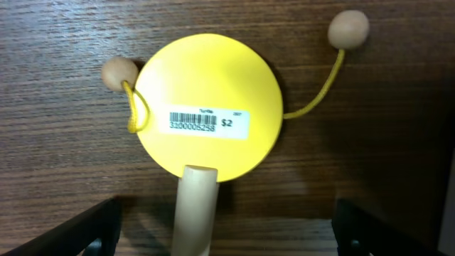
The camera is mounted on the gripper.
**Self-check: in my camera frame, up or down to aim at the yellow disc rattle at pixel (204,92)?**
Up.

**I'm trying to aim at the wooden handle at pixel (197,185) — tell me the sideways and up/down shift.**
Left 0.9 cm / up 2.0 cm.

